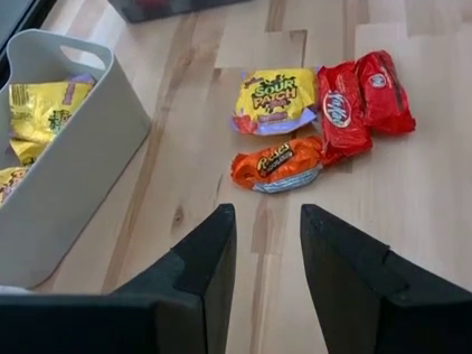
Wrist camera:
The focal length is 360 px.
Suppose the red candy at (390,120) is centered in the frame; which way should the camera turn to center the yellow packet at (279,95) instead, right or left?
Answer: left
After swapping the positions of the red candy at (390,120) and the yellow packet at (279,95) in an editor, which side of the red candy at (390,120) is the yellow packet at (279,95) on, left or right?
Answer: right
